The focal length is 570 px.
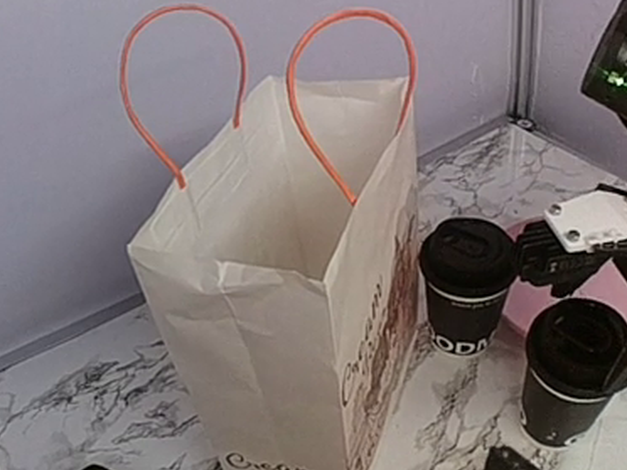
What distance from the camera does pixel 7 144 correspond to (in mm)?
492

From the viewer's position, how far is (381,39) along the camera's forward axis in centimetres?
68.8

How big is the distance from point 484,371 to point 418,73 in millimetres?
421

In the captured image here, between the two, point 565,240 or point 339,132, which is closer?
point 565,240

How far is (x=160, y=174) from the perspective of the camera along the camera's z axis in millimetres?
609

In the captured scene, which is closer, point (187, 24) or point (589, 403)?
point (589, 403)

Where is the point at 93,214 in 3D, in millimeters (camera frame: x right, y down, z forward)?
(-238, -21, 585)

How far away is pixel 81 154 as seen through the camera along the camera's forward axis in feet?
1.781

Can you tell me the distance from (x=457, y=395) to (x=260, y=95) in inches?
12.47

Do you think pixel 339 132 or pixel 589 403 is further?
pixel 339 132

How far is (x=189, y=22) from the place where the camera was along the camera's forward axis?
0.540 m

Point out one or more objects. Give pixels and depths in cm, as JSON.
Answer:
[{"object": "white paper bag", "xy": [307, 287], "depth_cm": 25.3}]

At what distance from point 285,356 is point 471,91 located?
0.660 meters

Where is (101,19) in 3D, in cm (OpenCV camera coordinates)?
(-19.8, -20.6, 48.8)

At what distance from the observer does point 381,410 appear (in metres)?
0.419

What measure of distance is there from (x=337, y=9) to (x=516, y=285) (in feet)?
1.215

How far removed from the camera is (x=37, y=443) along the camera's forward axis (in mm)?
488

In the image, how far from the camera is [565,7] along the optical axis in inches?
29.51
